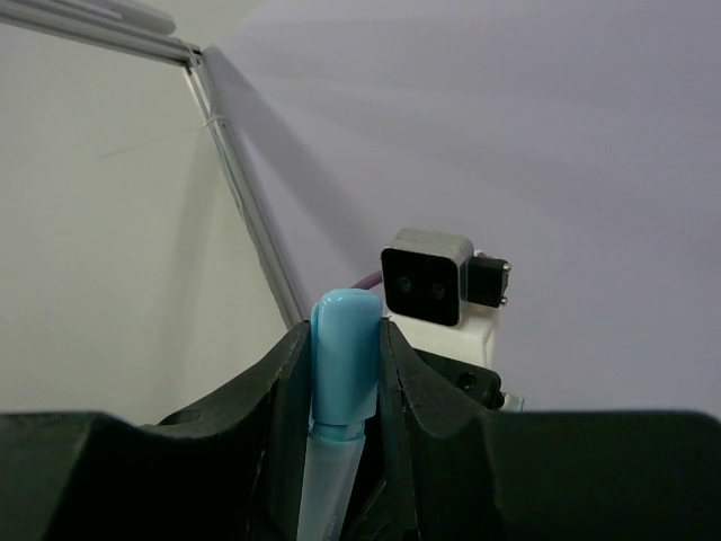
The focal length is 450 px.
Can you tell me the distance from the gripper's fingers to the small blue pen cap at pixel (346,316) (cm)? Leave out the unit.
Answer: 1.7
